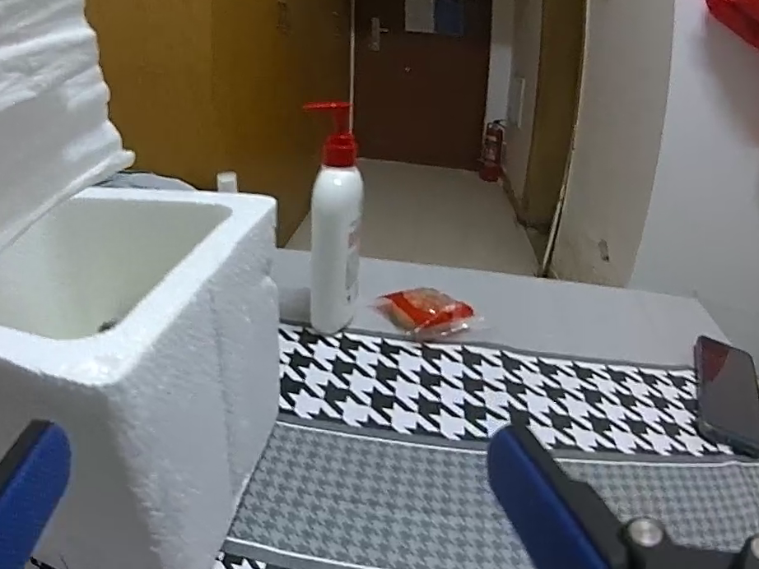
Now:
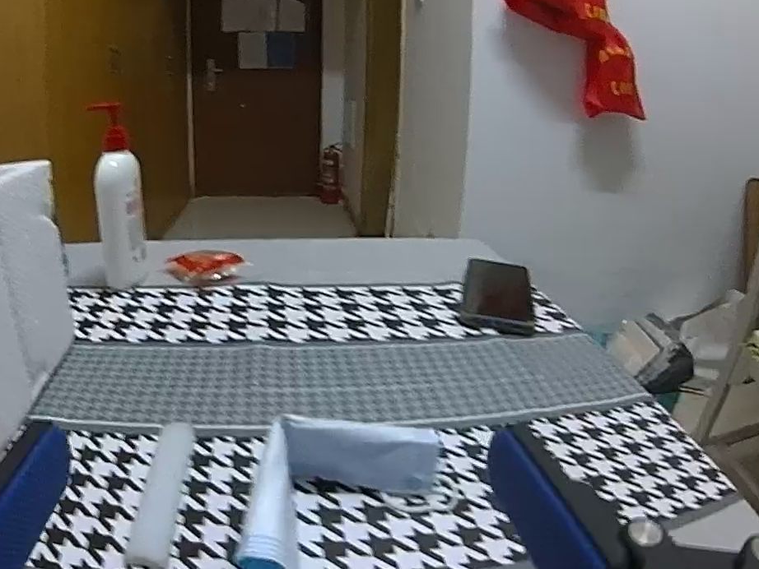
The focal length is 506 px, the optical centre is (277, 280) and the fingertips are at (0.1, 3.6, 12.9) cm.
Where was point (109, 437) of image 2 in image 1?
out of view
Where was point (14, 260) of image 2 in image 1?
[232, 361]
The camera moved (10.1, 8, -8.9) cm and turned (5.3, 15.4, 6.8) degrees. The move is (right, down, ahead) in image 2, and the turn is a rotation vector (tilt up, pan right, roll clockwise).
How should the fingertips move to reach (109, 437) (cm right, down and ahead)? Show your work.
Match in image 1: out of view, so can't triangulate
Depth: about 31.2 cm
Right of the camera: about -11.1 cm
Down from the camera: about 10.4 cm
From the fingertips = (right, down, depth) - fingertips = (-11.1, 10.4, 31.2) - (0.1, 3.6, 12.9) = (-11.2, 6.8, 18.3) cm
Is that point where the fingertips would close? no
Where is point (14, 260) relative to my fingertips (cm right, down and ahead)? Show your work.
Match in image 1: (232, 361)
Lens distortion: noticeable, but triangulation still works here
Corrected for the turn = (232, 361) rotated by (-5.3, -15.4, -6.8) degrees = (100, 430)
Parallax in y = 430 - 260 = 170 px
Pixels from centre = 430 - 280 = 150 px
Depth = (focal length * move down - pixels from centre * move ahead) / parallax = (506 * 8 - 150 * (-8.9)) / 170 = (4048 - (-1335)) / 170 = 5383 / 170 = 31.7 cm
Right of the camera: about -18.3 cm
Down from the camera: about -1.4 cm
From the fingertips = (right, down, depth) - fingertips = (-18.3, -1.4, 31.7) - (0.1, 3.6, 12.9) = (-18.4, -5.0, 18.8) cm
Is that point where the fingertips would close? no
